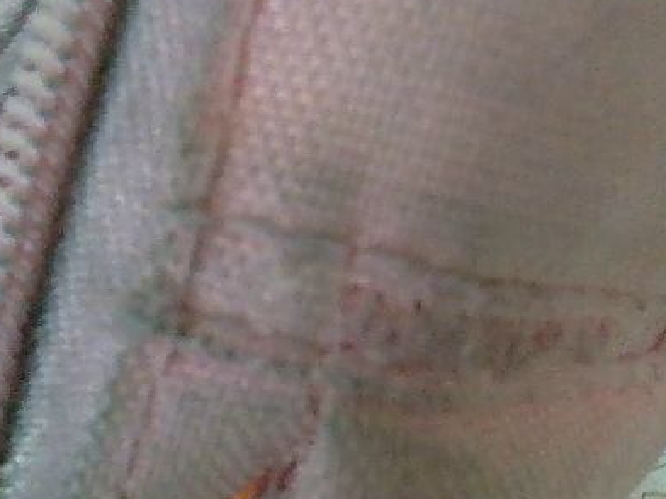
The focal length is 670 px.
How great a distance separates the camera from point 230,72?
51mm

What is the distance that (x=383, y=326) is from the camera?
0.180 ft

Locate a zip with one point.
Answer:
[4,319]

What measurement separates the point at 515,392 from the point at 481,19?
0.032 m

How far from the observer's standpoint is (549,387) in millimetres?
62

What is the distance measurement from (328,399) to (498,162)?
24 millimetres

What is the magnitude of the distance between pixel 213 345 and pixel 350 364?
11 millimetres

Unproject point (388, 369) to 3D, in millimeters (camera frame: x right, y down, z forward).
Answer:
(5, 10, 56)

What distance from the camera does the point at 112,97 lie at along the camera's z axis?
0.052 meters

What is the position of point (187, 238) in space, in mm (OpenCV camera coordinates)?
(-12, -1, 52)

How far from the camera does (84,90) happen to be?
51 mm

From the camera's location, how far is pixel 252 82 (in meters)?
0.051

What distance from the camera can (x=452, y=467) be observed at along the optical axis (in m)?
0.057

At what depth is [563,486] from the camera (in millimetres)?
61

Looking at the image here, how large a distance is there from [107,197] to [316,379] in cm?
2.3
